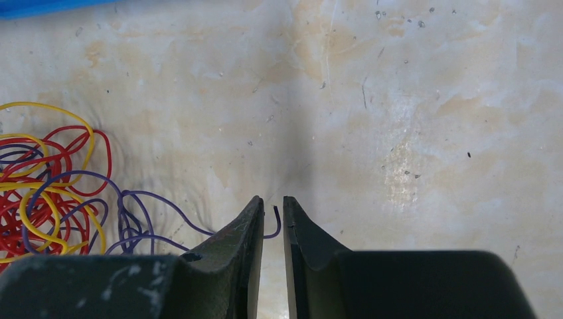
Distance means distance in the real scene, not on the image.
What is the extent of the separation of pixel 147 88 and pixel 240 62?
0.187 feet

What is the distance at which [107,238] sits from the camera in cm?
18.3

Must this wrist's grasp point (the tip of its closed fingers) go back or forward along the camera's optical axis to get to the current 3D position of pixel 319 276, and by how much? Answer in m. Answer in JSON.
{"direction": "back", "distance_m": 0.104}

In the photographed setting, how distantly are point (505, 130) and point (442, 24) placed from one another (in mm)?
61

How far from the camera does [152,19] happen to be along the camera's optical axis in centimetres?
15.6

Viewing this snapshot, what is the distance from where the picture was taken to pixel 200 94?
0.525ft

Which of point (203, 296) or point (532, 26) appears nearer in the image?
point (203, 296)

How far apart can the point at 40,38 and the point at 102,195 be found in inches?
3.89

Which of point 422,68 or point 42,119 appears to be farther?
point 42,119

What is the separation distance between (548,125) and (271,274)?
164mm

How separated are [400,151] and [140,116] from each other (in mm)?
147

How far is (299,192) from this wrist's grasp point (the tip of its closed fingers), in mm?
19

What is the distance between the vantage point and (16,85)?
17.6 centimetres

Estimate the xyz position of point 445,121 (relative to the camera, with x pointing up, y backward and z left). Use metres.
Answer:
(0.020, -0.144, -0.082)

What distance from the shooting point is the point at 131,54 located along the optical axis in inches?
6.36

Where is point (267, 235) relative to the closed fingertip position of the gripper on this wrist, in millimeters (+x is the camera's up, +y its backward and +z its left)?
(-23, -19, 4)

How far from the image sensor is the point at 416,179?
15.1 centimetres

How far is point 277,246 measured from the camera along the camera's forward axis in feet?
0.555

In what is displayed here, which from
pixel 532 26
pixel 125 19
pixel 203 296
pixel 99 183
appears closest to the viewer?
pixel 203 296

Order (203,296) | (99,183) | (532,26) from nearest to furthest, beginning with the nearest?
(203,296)
(532,26)
(99,183)

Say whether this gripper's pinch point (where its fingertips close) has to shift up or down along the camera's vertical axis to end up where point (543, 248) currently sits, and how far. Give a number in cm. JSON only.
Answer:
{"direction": "down", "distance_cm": 2.5}

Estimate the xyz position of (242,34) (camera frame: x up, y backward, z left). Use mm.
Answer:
(67, -151, 21)

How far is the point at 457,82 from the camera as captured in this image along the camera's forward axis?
14.0 centimetres

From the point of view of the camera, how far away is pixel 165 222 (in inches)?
6.96

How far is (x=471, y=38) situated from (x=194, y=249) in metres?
0.153

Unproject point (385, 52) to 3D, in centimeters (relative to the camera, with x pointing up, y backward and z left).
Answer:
(5.4, -14.2, -5.2)

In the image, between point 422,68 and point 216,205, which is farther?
point 216,205
